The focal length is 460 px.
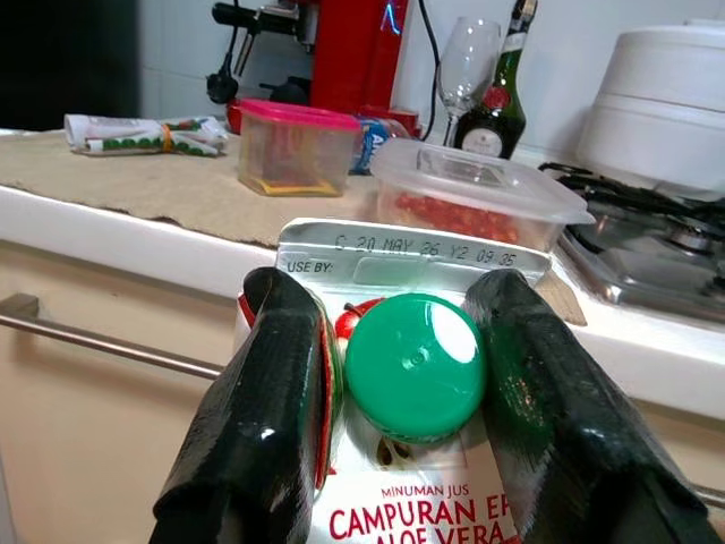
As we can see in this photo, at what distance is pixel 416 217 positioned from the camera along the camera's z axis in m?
0.277

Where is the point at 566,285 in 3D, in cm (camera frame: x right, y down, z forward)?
(13.4, 1.2, 29.4)

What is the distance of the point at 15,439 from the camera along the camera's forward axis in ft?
1.233

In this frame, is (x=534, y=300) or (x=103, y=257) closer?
(x=534, y=300)

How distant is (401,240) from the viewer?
0.105 meters

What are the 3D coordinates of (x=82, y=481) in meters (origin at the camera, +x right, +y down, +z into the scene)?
(-0.236, 0.182, 0.384)

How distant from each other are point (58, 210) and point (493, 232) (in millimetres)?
259

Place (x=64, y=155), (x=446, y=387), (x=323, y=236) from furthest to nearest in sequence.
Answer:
(x=64, y=155), (x=323, y=236), (x=446, y=387)

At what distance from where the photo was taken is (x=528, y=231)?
26.5cm

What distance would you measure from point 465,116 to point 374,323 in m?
0.601

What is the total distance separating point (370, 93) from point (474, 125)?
0.158 meters

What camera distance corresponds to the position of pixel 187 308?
0.294 m

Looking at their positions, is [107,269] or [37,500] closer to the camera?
[107,269]

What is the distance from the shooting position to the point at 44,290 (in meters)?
0.307

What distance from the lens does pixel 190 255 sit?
0.267m

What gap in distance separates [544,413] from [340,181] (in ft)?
1.125

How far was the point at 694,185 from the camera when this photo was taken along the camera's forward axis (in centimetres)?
51.4

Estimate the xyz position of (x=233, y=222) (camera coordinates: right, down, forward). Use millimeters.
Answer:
(-81, -28, 290)

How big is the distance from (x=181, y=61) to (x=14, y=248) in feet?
2.033

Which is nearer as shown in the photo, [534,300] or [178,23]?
[534,300]

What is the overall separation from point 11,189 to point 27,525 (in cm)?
33.8

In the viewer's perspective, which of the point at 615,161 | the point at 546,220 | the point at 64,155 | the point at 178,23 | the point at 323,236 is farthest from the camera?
the point at 178,23

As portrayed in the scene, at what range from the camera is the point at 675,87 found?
1.608ft
